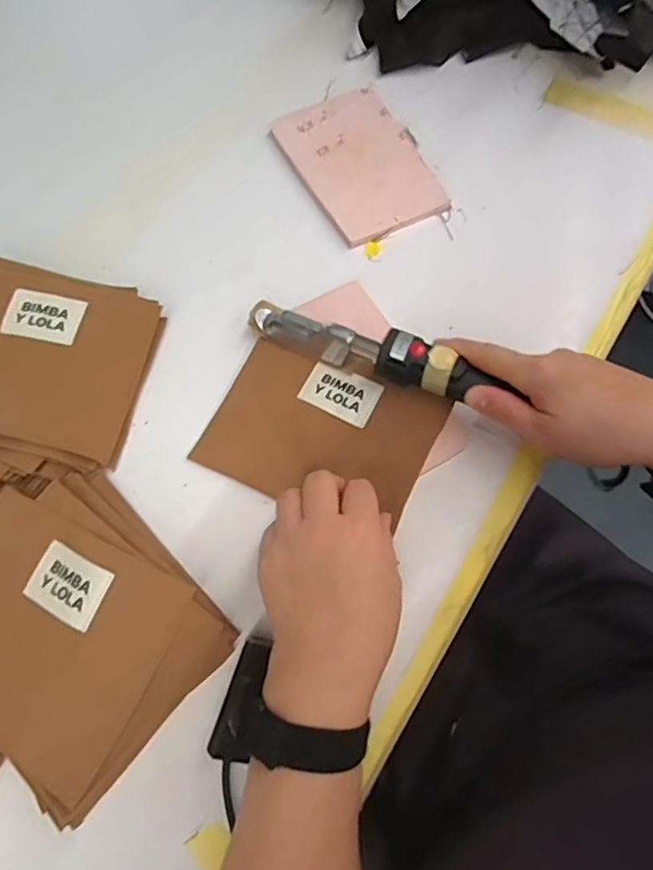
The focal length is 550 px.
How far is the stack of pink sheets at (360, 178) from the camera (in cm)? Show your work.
Opposite edges: (319, 103), (403, 228)
True size ~ 14.6 cm
Apparent size = sqrt((403 - 319)**2 + (228 - 103)**2) = 151 px
Depth = focal length * true size / apparent size = 550 * 14.6 / 151 = 53.2 cm
